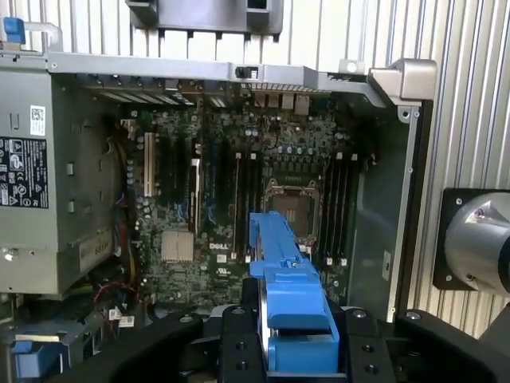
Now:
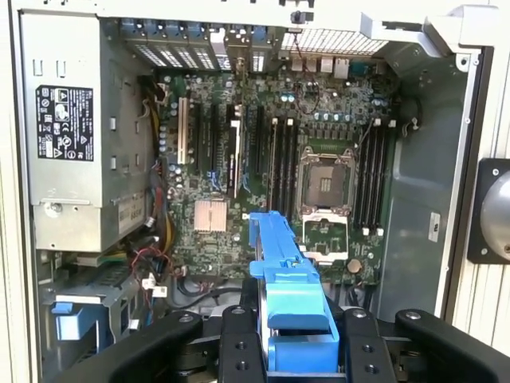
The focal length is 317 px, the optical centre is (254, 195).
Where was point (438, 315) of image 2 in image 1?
hidden
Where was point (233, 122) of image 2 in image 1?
[193, 160]
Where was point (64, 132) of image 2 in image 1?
[19, 181]
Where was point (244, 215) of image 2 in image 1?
[211, 245]
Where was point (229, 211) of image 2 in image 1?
[197, 241]
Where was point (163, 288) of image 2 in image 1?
[130, 318]
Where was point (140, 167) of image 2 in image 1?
[105, 202]
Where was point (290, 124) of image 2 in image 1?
[253, 158]
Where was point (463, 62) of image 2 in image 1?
[405, 114]
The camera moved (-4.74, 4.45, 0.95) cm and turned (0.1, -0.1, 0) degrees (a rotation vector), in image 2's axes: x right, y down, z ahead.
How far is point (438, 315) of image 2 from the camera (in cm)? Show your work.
Same point in image 1: hidden, so can't triangulate
Estimated depth ≈ 30.9 cm
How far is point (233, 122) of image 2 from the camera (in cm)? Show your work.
Same point in image 1: (193, 160)
Lens distortion: small
Corrected for the turn = (193, 160) rotated by (-0.1, 0.1, 0) degrees = (194, 161)
Parallax in x = 194 − 233 = -39 px
Pixels from centre = 194 − 254 = -60 px
Depth = (focal length × move right − pixels from centre × move ahead) / parallax = (317 × (-4.74) − (-60) × 0.95) / (-39) = (-1502.58 − (-57)) / (-39) = -1445.58 / (-39) = 37.1 cm
